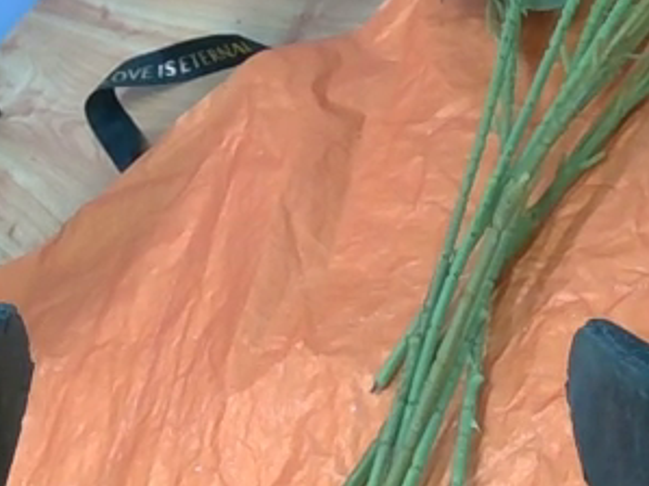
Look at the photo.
- depth to the spot at x=278, y=320: 415 millimeters
- the spot at x=578, y=274 distance from viewpoint: 355 millimeters
- the spot at x=150, y=241 depth (from camera): 484 millimeters
- the spot at x=550, y=341 depth (from camera): 344 millimeters
- the spot at x=619, y=350 z distance from camera: 121 millimeters
- the spot at x=441, y=428 camera depth: 348 millimeters
